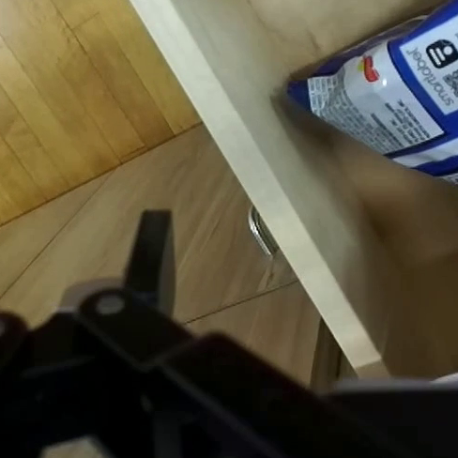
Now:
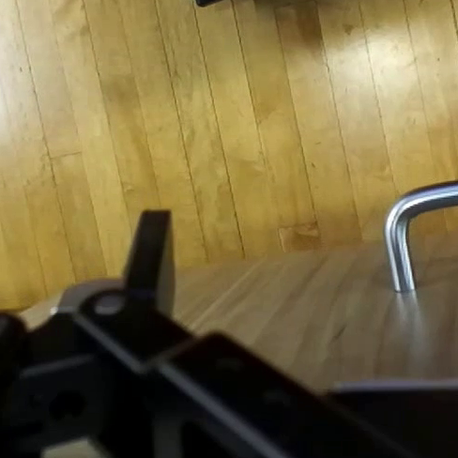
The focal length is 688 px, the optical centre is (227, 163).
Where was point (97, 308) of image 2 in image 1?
on the gripper
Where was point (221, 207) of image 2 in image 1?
hidden
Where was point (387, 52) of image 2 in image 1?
out of view
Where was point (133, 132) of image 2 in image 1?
out of view
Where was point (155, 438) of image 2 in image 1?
on the gripper
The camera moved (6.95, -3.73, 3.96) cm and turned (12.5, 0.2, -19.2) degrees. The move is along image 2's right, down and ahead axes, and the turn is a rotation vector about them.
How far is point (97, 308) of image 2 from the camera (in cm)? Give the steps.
In image 1: it moves with the camera, so can't triangulate
Depth ≈ 11.5 cm
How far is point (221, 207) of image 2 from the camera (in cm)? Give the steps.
In image 1: hidden, so can't triangulate
Depth ≈ 97.9 cm
